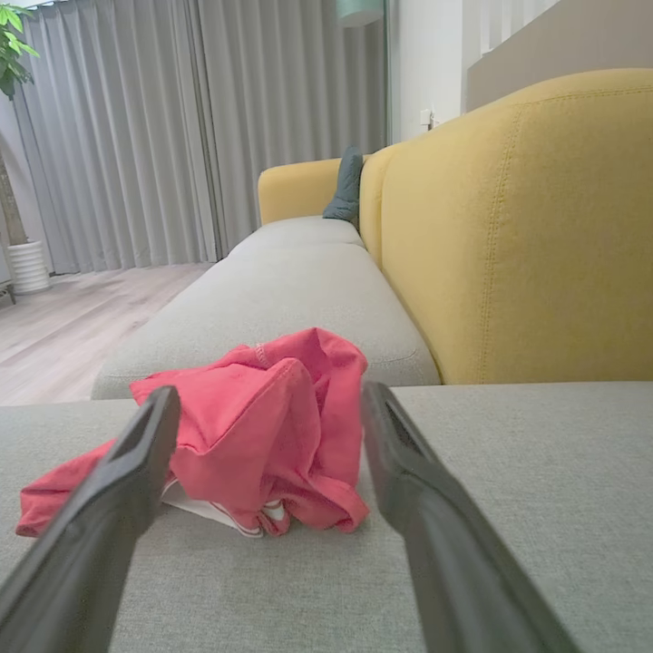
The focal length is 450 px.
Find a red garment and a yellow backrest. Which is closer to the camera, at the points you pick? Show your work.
Red garment: pixel (265, 461), depth ~ 24.6 cm
Yellow backrest: pixel (559, 223), depth ~ 48.9 cm
Comparison: 24.6 < 48.9
Answer: red garment
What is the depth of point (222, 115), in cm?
343.7
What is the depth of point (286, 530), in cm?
27.9
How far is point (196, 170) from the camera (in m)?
3.559
